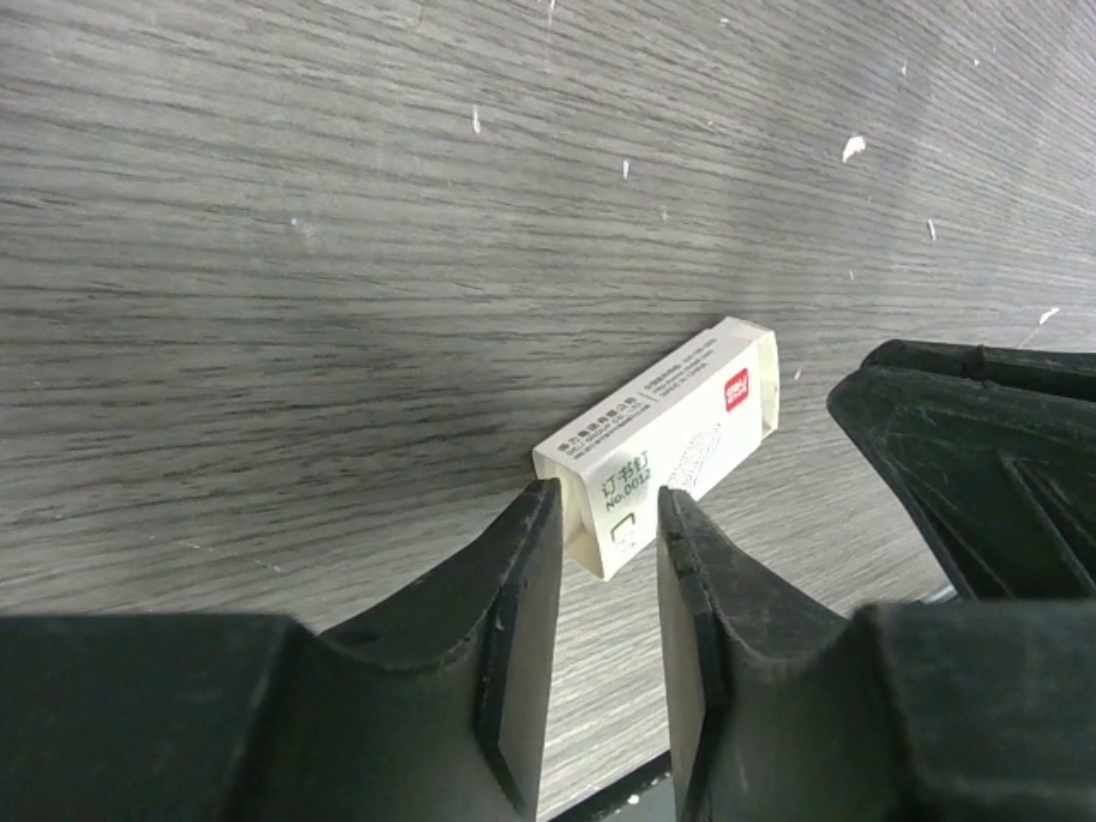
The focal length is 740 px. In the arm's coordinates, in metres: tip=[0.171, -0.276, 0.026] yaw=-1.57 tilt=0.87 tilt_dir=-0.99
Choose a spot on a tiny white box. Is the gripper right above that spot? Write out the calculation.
Tiny white box: pixel (680, 423)
Spot straight below the gripper: (602, 503)
Error right in the picture ≈ 0.021 m
Error up in the picture ≈ 0.011 m
Picture right, in the arm's axes = (cos(yaw), sin(yaw)) = (cos(-1.57), sin(-1.57)) = (0.001, -1.000)
Picture up, in the arm's axes = (-sin(yaw), cos(yaw)) = (1.000, 0.001)
Move = error right × picture right + error up × picture up = 0.021 × (0.001, -1.000) + 0.011 × (1.000, 0.001) = (0.011, -0.021) m
Goal = tip + move = (0.171, -0.276) + (0.011, -0.021) = (0.182, -0.297) m
Distance to move = √(0.011² + (-0.021)²) = 0.024 m
Lined up (within 0.02 m)? 0.024 ≥ 0.02, so no
